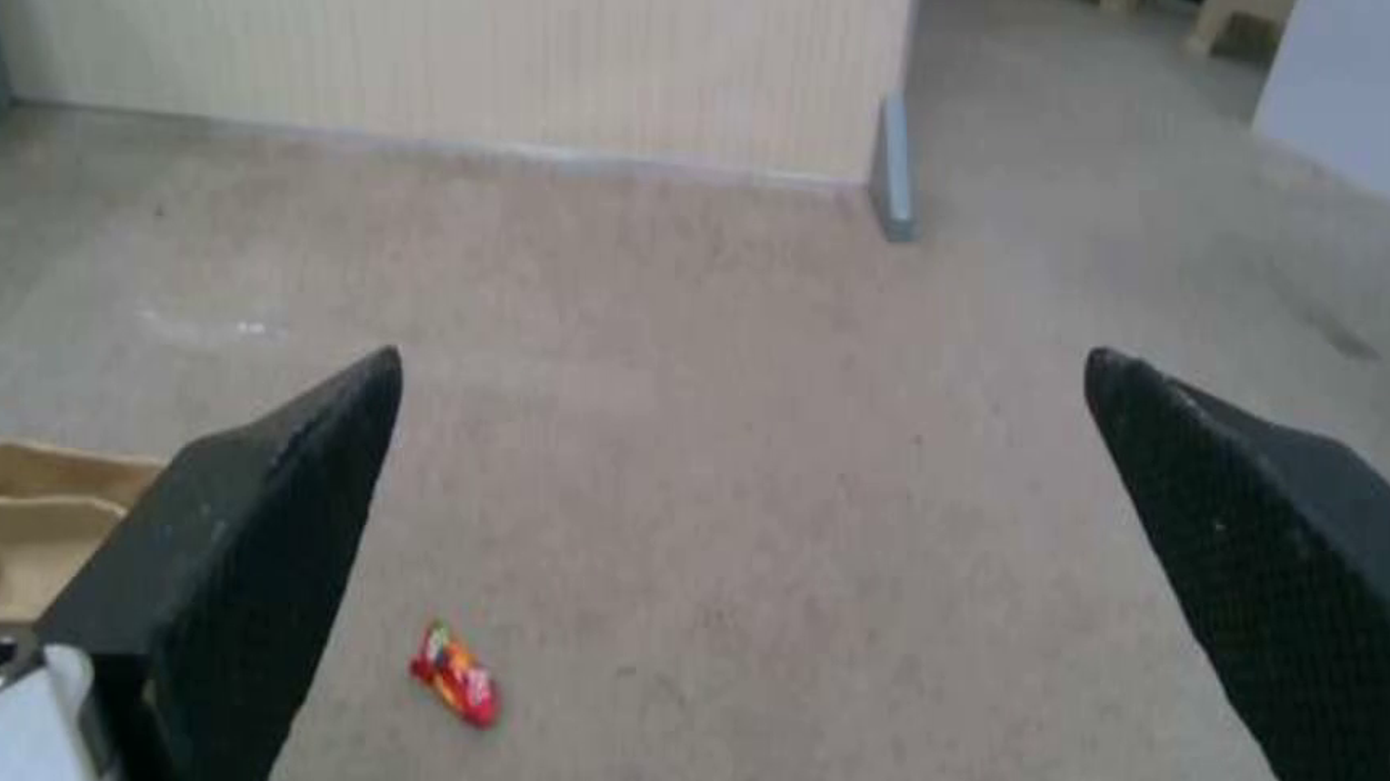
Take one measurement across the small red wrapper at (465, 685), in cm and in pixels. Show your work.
True span ≈ 6.7 cm
Edges: (420, 643), (496, 714)
Apparent span = sqrt((496 - 420)^2 + (714 - 643)^2) = 104 px
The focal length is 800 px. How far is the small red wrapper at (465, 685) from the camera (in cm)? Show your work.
Depth = focal length * true span / apparent span = 800 * 6.7 / 104 = 51.5 cm
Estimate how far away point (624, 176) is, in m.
1.11
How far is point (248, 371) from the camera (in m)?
0.72
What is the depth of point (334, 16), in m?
1.07
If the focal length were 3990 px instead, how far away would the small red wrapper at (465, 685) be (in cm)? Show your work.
Depth = focal length * true span / apparent span = 3990 * 6.7 / 104 = 257.0 cm
